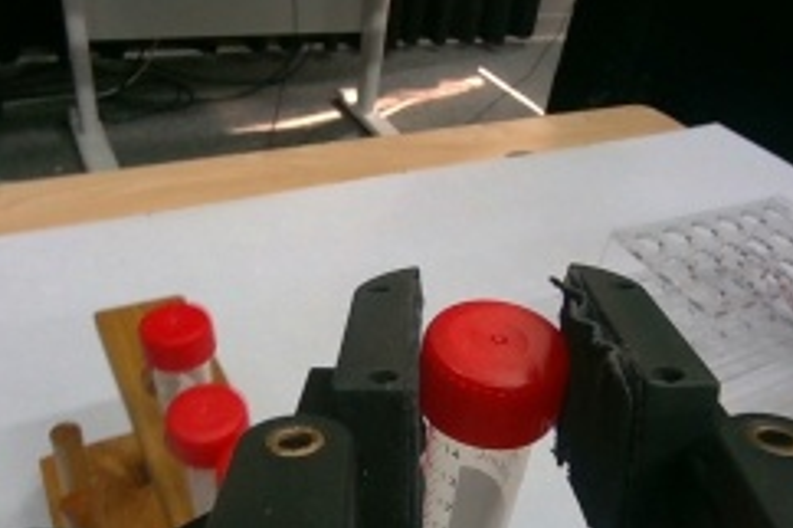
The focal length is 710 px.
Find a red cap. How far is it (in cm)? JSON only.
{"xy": [178, 326], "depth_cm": 20.5}
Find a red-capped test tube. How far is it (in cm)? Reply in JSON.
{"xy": [496, 365], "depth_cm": 8.9}
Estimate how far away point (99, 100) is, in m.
1.904
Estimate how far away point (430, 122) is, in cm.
210.8
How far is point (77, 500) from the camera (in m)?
0.223
